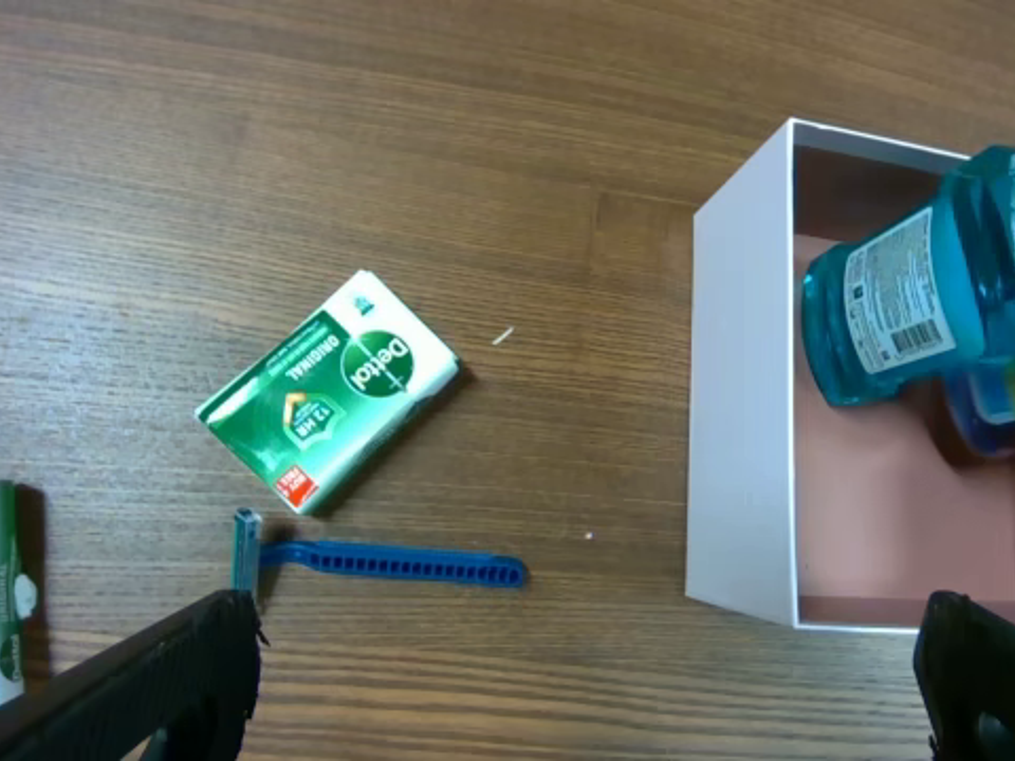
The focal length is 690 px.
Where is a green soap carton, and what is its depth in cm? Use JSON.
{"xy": [309, 411], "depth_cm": 26.3}
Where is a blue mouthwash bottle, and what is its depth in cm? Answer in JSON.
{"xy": [950, 294], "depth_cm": 25.4}
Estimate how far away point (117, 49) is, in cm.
29.7
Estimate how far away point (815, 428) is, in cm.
34.5
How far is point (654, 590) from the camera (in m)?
0.311
